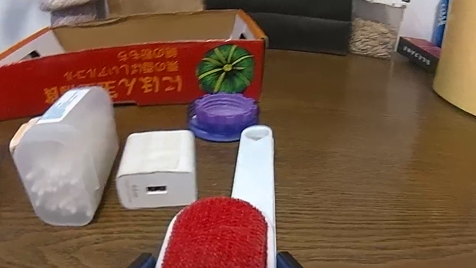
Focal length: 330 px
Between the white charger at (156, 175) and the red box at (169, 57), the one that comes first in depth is the white charger.
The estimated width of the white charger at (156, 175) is 1.9 inches.
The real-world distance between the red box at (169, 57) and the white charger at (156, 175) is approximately 6.3 inches.
